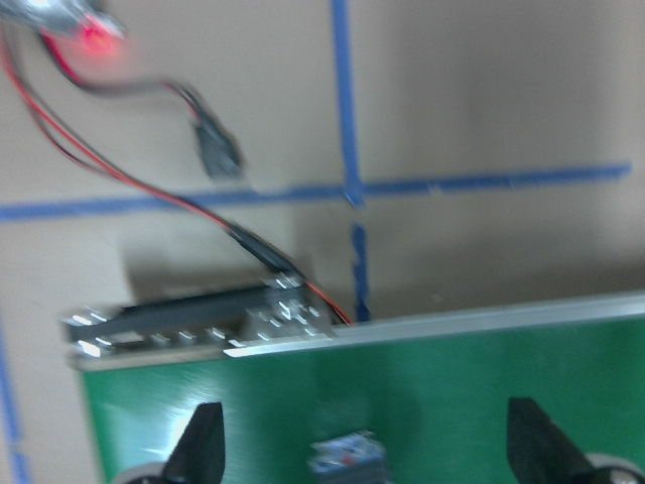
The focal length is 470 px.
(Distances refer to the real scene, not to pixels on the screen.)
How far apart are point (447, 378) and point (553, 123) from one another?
17.9cm

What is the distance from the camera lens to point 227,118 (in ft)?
0.946

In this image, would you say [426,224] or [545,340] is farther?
[426,224]

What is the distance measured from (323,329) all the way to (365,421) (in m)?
0.054

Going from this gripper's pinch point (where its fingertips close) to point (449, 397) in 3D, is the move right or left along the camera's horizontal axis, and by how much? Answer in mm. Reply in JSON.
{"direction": "right", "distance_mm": 54}

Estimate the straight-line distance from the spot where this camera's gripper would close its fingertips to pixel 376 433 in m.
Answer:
0.102

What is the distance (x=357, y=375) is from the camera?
245 mm

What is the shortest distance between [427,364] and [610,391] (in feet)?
0.344

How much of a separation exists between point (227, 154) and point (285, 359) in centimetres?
12.6

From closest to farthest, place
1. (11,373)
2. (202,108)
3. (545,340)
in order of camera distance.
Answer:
(545,340) < (202,108) < (11,373)

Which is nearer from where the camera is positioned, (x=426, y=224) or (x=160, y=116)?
(x=160, y=116)

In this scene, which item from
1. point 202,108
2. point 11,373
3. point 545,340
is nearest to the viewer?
point 545,340

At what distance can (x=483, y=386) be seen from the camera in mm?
251

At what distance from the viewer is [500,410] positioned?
0.254 meters

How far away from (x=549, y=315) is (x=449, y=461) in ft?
0.317

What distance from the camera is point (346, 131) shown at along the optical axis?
0.966 feet

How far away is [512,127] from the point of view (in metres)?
0.301

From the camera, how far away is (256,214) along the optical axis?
299 mm

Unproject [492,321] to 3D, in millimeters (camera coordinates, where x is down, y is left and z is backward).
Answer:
(41, -90, -251)

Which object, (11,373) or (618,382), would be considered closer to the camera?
(618,382)

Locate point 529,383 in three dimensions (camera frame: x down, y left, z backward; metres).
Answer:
(0.076, -0.110, -0.253)

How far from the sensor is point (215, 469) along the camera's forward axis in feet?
0.431

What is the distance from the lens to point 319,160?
0.296 m

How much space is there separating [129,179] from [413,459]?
0.764ft

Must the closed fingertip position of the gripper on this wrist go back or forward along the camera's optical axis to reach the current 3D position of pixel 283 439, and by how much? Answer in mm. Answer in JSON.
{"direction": "forward", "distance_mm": 88}

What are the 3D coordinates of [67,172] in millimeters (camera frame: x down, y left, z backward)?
(-44, 159, -287)

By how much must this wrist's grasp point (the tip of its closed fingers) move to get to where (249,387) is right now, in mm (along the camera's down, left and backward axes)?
(17, 52, -82)
